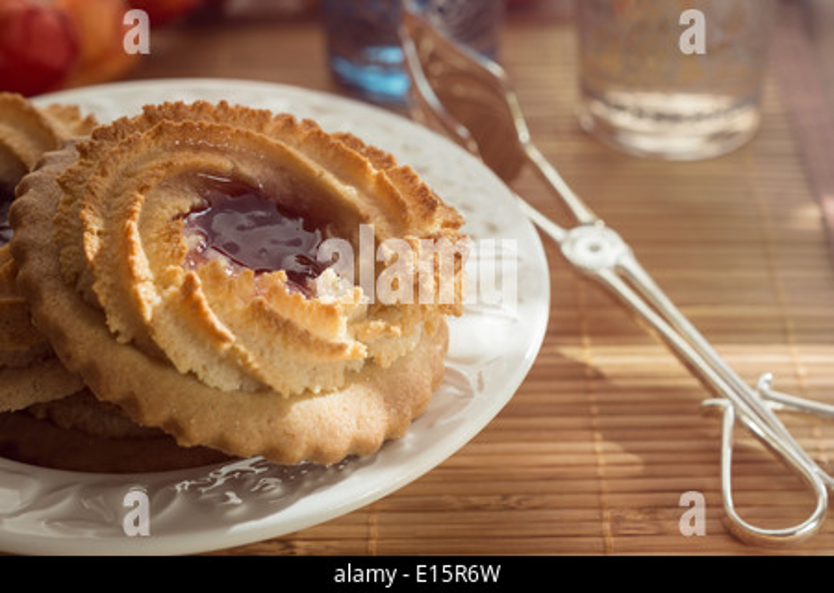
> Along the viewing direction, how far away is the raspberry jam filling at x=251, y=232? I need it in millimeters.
Around 330 millimeters.
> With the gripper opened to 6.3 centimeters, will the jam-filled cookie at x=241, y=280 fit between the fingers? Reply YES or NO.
NO
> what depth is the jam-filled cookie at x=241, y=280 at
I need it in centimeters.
Depth: 31.2 centimeters.
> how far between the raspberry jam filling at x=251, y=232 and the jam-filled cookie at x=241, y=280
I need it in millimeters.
20 millimeters or so.
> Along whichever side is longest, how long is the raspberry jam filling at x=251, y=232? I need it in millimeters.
Roughly 26 millimeters.
